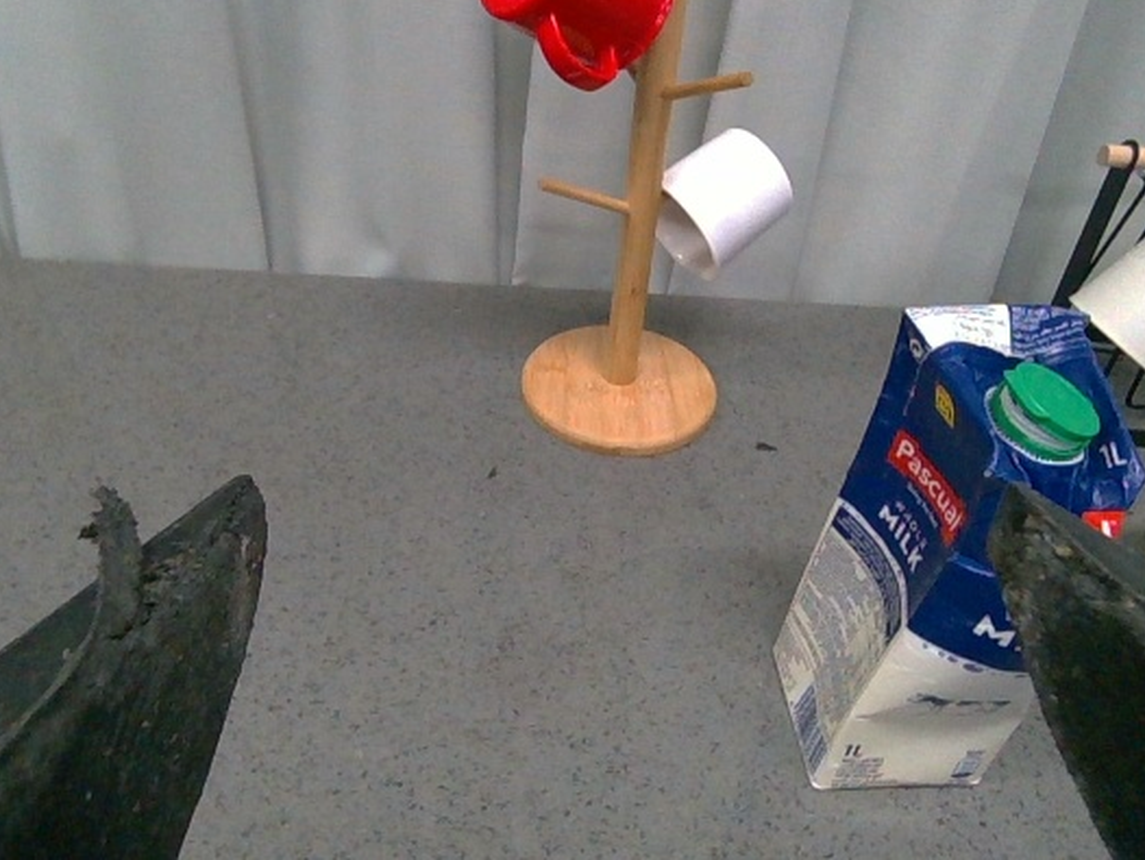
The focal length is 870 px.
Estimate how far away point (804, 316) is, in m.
0.682
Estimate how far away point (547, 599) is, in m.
0.437
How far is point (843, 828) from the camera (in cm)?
35.0
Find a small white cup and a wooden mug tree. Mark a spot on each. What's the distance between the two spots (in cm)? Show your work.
Small white cup: pixel (728, 190), depth ≈ 49.7 cm
Wooden mug tree: pixel (617, 386), depth ≈ 57.0 cm
Offset across the image ≈ 12.8 cm
Depth offset = 57.0 − 49.7 = 7.3 cm
Total distance = √(offset across the image² + depth offset²) = √(12.8² + 7.3²) = 14.7 cm
